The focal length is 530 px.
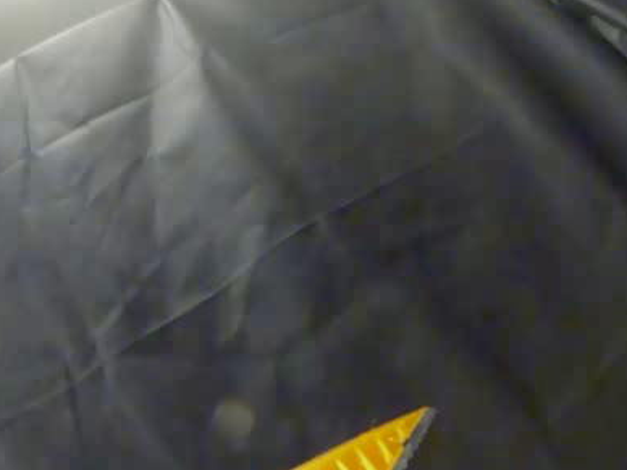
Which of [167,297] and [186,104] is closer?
[167,297]

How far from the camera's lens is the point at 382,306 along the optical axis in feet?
2.190

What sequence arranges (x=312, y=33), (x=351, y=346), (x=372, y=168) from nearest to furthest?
(x=351, y=346) < (x=372, y=168) < (x=312, y=33)

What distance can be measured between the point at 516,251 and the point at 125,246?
0.565 m

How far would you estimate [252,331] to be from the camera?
2.212 feet

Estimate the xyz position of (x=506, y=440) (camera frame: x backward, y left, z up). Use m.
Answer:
(-0.564, -0.205, -0.286)

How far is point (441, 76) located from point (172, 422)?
2.378ft

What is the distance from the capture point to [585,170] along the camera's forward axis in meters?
0.726

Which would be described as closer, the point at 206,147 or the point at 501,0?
the point at 206,147

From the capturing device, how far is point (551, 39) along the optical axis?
33.56 inches

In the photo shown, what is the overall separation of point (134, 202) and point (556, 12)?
2.844ft

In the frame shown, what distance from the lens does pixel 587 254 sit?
0.670 m

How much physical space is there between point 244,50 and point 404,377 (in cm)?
64.0

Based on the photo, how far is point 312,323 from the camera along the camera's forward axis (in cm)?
66.9

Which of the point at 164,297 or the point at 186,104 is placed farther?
the point at 186,104

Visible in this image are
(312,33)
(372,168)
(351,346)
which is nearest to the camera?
(351,346)

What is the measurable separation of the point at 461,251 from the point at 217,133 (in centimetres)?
42.1

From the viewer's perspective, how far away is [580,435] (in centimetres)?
55.5

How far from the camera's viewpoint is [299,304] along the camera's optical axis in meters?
0.682

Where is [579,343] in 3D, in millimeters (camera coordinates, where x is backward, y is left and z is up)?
(-615, -334, -169)

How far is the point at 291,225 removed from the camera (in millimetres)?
731

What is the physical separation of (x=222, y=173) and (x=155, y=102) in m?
0.213

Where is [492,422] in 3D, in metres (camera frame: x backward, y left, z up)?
(-0.579, -0.193, -0.262)
